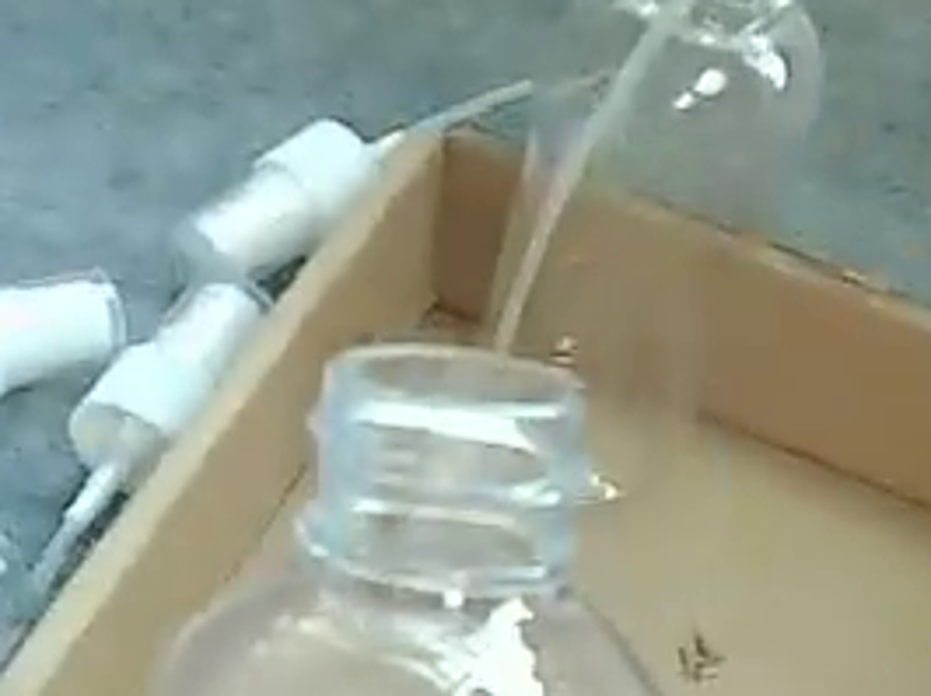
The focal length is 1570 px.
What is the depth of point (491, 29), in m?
0.38
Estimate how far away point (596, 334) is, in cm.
26.7
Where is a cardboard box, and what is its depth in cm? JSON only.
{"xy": [929, 610], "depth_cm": 28.5}
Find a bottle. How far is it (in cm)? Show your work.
Location: (680, 75)
Opposite edges: (565, 19), (814, 120)
Size in the image = sqrt((814 - 565)^2 + (120 - 19)^2) = 269 px
True size ≈ 4.0 cm
Distance = focal length * true size / size in the image = 1570 * 4.0 / 269 = 23.3 cm
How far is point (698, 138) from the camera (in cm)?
22.9
